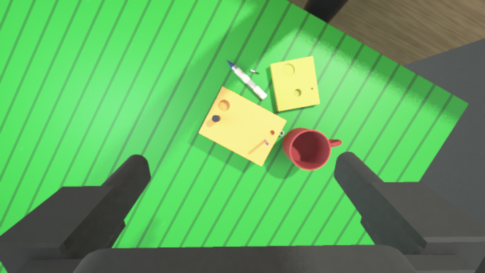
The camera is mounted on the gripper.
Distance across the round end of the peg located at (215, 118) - 1.5 cm
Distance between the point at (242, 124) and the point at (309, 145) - 18.2 cm
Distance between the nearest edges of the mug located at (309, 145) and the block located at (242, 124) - 2.6 cm
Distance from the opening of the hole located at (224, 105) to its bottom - 1.3 cm
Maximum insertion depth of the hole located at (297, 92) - 1.0 cm
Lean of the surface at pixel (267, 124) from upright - 90 degrees
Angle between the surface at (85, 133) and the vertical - 90 degrees
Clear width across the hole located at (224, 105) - 2.5 cm
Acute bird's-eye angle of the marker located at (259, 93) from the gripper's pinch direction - 45 degrees
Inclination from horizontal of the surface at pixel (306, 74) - 0 degrees
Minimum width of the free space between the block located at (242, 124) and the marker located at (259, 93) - 2.1 cm
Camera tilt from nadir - 5 degrees
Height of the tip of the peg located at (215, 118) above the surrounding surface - 2.7 cm
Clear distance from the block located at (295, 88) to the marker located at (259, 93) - 1.9 cm
